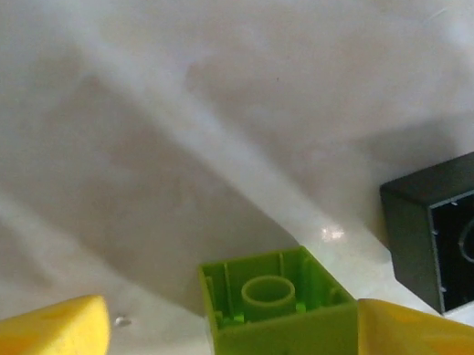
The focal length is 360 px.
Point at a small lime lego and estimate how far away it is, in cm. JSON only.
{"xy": [279, 337], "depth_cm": 7.6}
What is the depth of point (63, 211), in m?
0.090
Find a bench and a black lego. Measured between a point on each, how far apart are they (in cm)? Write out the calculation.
Bench: pixel (169, 99), depth ≈ 8.9 cm
Black lego: pixel (457, 232), depth ≈ 9.2 cm
Gap in the image plane ≈ 8.1 cm
Depth gap = 9.2 - 8.9 = 0.3 cm
Total distance = √(gap in the image plane² + depth gap²) = √(8.1² + 0.3²) = 8.1 cm
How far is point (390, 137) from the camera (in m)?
0.102
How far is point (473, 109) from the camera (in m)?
0.104
